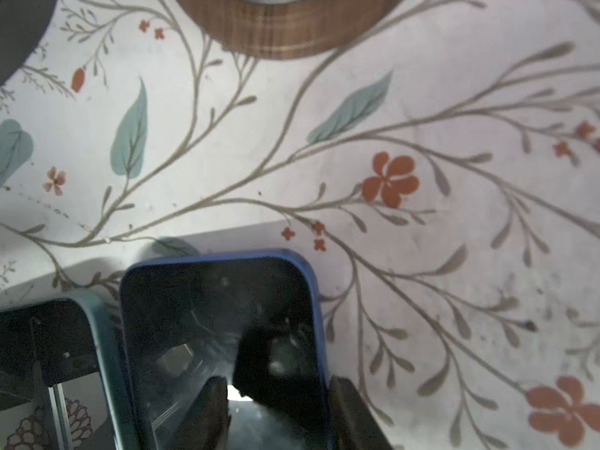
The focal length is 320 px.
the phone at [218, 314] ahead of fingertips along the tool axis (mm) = 18
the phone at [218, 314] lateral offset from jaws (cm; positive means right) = -2
